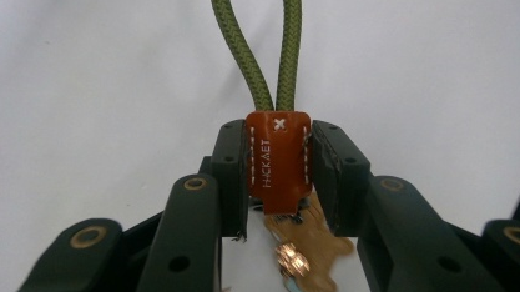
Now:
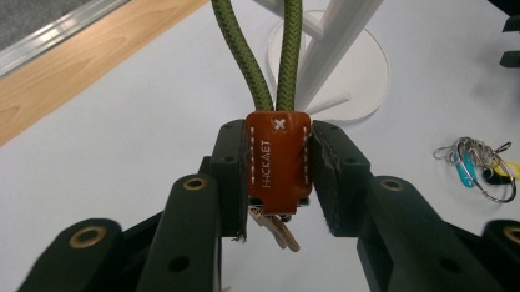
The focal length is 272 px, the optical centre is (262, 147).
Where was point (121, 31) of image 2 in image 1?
out of view
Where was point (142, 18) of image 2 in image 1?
out of view
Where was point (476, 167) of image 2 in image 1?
out of view
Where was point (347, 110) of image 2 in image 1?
out of view
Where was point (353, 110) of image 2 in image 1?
out of view
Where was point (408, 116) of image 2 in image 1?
out of view
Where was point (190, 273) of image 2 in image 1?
on the gripper
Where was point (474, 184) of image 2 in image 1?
out of view
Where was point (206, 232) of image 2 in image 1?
on the gripper
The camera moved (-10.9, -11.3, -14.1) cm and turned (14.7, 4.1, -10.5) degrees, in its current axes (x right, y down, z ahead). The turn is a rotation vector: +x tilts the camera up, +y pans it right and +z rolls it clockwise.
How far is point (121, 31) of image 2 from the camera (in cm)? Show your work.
Same point in image 1: out of view, so can't triangulate
Depth by eye ≈ 35.1 cm
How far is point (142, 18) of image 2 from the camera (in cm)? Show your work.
Same point in image 1: out of view, so can't triangulate
Depth by eye ≈ 36.2 cm
